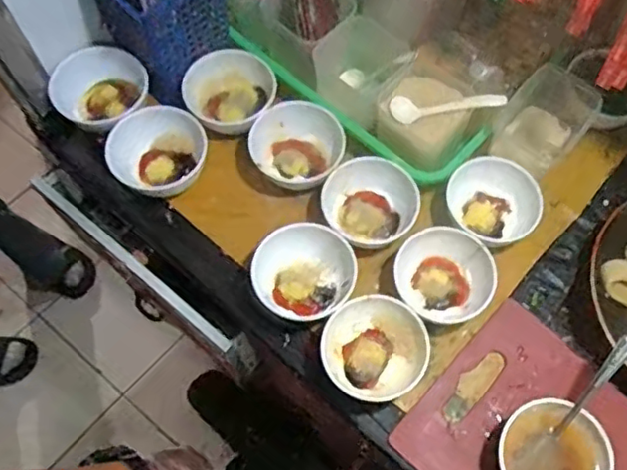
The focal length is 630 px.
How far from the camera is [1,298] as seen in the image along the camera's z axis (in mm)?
1536

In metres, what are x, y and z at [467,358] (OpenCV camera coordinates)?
(0.147, 0.117, 0.580)

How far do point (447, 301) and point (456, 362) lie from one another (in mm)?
58

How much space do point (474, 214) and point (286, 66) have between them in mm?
294

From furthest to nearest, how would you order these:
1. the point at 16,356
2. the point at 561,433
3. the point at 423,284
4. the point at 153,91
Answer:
1. the point at 16,356
2. the point at 153,91
3. the point at 423,284
4. the point at 561,433

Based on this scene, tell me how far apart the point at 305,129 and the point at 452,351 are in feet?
0.926

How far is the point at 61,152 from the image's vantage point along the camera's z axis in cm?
71.0

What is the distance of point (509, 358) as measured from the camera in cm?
57.5

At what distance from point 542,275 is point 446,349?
4.89 inches

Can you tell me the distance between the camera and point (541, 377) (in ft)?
1.863

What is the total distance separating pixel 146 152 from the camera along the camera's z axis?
65.8 cm

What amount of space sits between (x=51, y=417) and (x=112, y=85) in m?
1.182

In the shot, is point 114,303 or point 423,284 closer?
point 423,284

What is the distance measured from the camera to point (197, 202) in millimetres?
669

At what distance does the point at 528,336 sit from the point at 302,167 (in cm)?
28.2

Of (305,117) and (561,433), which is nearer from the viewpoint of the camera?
(561,433)

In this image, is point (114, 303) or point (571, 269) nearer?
point (571, 269)

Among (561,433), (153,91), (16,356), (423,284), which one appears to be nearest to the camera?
(561,433)

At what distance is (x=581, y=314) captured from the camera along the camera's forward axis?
60.5 cm

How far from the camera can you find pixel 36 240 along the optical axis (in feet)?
4.891

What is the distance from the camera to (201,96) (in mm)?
687

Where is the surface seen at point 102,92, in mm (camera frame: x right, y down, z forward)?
(-214, -146, 682)

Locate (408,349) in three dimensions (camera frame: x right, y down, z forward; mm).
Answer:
(89, 106, 571)
